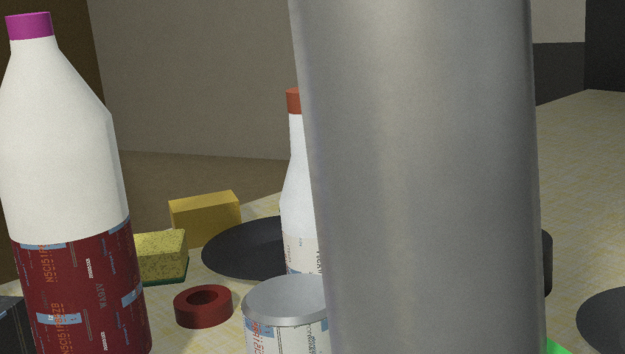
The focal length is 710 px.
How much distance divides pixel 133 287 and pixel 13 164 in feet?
0.43

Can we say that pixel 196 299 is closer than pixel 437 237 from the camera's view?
No

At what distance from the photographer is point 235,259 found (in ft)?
2.69

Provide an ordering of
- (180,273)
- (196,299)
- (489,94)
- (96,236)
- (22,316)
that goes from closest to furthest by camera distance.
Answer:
(489,94) → (96,236) → (22,316) → (196,299) → (180,273)

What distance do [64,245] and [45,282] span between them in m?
0.03

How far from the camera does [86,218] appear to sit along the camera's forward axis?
0.51m

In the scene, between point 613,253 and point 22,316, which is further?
point 613,253

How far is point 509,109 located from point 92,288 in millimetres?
386

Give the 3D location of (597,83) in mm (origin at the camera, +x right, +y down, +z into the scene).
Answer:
(609, -199, 1517)

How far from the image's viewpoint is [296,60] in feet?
0.77

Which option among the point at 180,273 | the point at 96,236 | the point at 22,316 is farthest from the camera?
the point at 180,273

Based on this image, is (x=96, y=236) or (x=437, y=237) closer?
(x=437, y=237)

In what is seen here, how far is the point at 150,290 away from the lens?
0.78 meters

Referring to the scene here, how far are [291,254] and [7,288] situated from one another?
40.7 centimetres

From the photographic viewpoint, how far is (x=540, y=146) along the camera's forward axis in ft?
3.81

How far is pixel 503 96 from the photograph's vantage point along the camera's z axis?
216 mm

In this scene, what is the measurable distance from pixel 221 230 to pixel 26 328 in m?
0.31

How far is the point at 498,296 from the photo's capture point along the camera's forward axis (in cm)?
22.6

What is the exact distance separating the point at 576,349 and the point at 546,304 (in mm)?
80

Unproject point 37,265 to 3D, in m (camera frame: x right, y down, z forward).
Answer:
(-0.197, 0.064, 0.509)

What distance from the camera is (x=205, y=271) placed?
80.9 cm

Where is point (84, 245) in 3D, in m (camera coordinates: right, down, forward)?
(-0.163, 0.049, 0.508)

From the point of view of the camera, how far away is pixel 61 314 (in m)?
0.52
